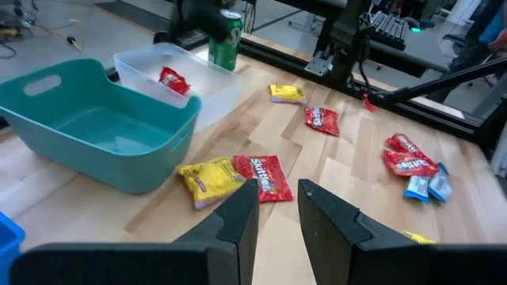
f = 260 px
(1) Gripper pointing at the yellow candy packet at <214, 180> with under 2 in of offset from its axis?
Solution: no
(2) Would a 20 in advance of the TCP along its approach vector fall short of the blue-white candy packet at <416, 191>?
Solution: no
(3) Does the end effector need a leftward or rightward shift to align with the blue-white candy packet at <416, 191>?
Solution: For the blue-white candy packet at <416, 191>, it's right.
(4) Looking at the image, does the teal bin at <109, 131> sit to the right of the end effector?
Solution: no
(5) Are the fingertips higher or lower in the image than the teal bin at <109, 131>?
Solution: The fingertips are lower in the image.
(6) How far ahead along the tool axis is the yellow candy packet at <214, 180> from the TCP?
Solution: 19 cm more.
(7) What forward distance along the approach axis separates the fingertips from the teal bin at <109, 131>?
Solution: 25 cm ahead.
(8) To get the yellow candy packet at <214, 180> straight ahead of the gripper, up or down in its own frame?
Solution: Move down.
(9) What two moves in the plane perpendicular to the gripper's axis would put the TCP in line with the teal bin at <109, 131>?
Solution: The gripper should go 22 cm to the left and 5 cm down.
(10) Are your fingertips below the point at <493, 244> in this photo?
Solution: No.
